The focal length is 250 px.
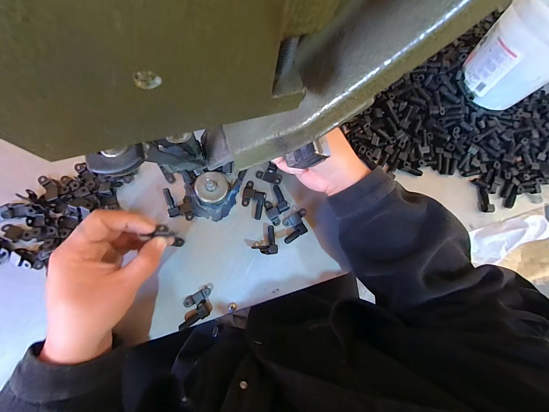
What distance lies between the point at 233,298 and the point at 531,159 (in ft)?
1.610

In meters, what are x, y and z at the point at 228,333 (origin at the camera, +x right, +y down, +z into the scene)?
(-0.080, 0.224, 0.434)

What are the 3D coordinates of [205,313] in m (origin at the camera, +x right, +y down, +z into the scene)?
(-0.081, 0.127, 0.293)

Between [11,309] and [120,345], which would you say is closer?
[120,345]

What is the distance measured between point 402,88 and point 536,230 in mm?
1228

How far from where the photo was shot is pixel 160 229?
0.778 ft

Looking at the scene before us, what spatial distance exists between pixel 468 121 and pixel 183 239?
0.443 metres

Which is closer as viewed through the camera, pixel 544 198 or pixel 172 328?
pixel 172 328

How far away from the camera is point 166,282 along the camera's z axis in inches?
11.83

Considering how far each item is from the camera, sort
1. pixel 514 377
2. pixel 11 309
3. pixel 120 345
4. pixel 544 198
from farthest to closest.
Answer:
pixel 544 198, pixel 11 309, pixel 120 345, pixel 514 377

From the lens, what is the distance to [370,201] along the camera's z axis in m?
0.254

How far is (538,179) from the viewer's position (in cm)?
37.6

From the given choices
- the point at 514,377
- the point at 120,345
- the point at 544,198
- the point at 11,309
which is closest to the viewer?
the point at 514,377

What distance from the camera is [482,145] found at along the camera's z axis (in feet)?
1.224

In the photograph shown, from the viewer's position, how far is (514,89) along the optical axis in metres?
0.341

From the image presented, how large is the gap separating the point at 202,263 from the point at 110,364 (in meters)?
0.126

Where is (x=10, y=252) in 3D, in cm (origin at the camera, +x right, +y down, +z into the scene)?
(-30.0, 5.3, 28.4)

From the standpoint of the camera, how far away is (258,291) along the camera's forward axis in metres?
0.310

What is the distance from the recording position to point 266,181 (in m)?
0.333

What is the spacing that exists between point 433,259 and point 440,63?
0.301 m

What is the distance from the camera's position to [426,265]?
25.5cm

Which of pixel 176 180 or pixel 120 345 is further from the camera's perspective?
pixel 176 180

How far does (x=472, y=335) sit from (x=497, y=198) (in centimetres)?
24.3
